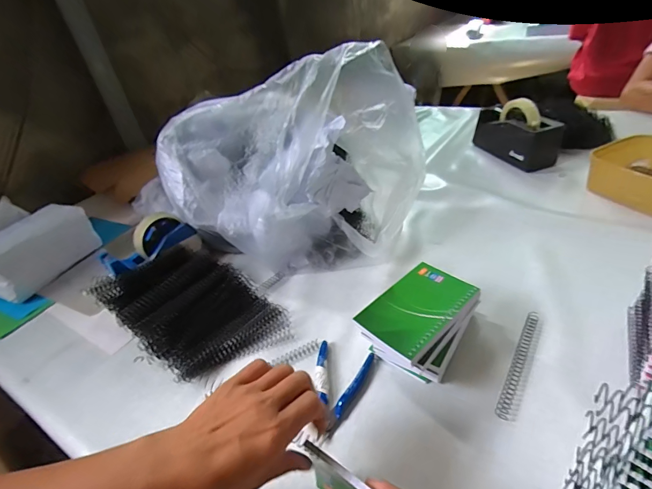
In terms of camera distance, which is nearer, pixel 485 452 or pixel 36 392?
pixel 485 452

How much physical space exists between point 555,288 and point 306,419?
414 millimetres

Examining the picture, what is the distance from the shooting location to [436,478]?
13.81 inches

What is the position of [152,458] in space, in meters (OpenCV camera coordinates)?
(-0.116, 0.143, 0.243)

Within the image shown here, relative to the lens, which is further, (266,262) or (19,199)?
(19,199)

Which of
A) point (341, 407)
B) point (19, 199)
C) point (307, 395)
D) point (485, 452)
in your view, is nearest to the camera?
point (307, 395)

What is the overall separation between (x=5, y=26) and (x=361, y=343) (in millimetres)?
916

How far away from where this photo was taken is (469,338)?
0.459 meters

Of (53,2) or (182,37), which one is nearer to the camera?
(53,2)

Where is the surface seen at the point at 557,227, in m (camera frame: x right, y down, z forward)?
(0.400, -0.029, 0.628)

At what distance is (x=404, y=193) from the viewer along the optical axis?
23.46 inches

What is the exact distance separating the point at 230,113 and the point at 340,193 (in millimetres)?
228

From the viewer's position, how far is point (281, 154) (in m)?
0.524

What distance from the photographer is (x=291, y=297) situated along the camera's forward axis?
22.36 inches

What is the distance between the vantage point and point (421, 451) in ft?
1.218

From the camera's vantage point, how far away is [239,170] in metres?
0.601

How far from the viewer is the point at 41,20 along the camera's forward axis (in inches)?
31.93

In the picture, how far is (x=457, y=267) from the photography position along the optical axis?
1.878 ft

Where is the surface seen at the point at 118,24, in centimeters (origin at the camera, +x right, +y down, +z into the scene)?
(-57.1, -60.6, 100.4)

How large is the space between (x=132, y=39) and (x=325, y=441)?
3.863ft

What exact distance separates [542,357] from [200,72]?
132.2cm

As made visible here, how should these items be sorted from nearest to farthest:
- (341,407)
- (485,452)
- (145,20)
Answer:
(485,452) → (341,407) → (145,20)

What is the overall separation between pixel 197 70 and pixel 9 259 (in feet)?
2.993
